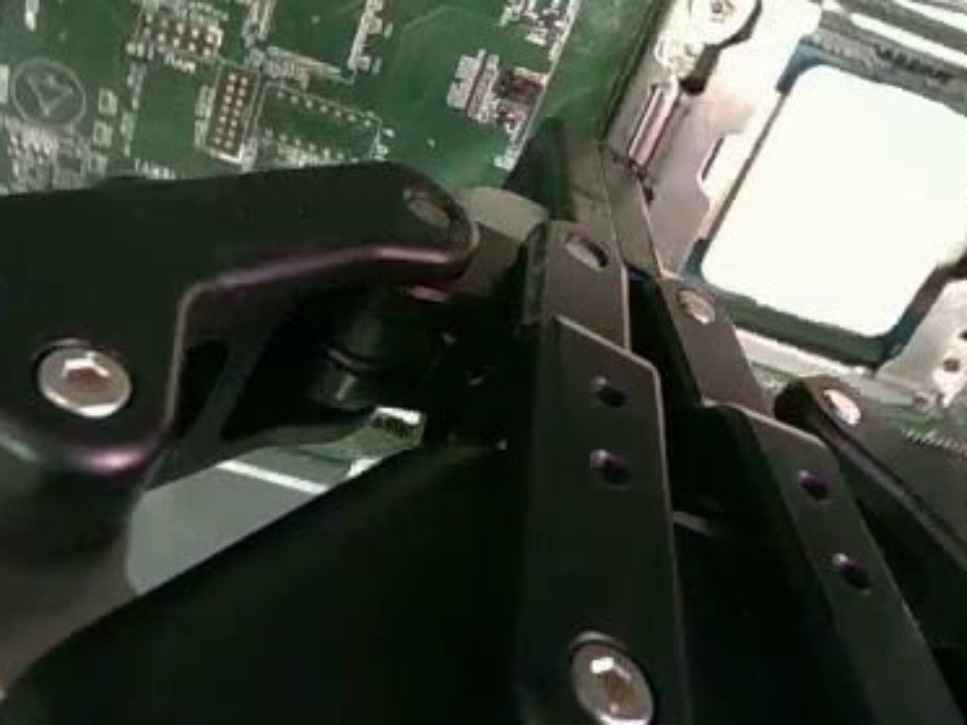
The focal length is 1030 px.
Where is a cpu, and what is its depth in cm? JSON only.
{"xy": [859, 203], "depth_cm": 17.3}
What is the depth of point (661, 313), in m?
0.132
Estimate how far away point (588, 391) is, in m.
0.095
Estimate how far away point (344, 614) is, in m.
0.070
